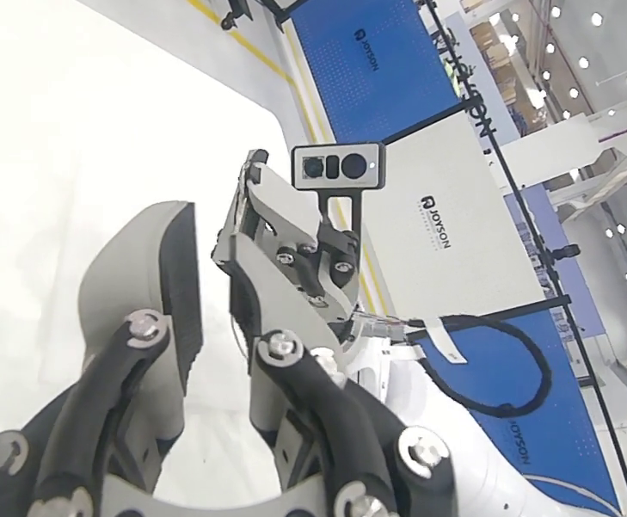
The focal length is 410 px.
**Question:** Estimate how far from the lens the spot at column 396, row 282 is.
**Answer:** Looks like 320 centimetres.

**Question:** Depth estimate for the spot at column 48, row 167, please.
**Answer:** 30 centimetres, roughly.

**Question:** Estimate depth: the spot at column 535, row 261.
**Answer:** Its depth is about 294 centimetres.

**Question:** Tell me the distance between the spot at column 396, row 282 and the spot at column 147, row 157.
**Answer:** Estimated: 290 centimetres.

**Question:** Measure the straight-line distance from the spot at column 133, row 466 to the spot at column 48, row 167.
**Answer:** They're about 31 centimetres apart.

